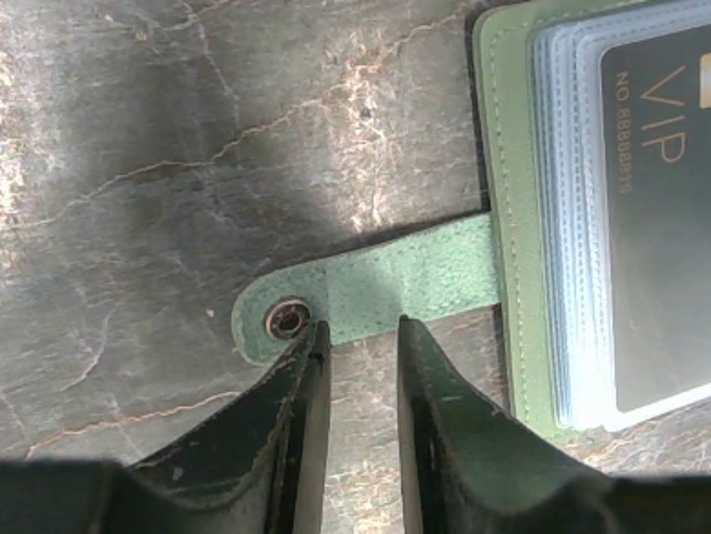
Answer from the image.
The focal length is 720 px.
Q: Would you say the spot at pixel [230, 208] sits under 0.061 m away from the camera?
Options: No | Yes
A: No
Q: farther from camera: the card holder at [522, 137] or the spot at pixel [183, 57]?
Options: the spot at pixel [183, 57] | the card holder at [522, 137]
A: the card holder at [522, 137]
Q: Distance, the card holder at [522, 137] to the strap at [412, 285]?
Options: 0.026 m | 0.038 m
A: 0.038 m
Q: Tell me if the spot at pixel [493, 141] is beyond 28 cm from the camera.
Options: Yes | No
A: No
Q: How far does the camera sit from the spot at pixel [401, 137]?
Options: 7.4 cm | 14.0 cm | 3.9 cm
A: 14.0 cm
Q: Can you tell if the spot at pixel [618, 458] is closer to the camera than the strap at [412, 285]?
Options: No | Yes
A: No
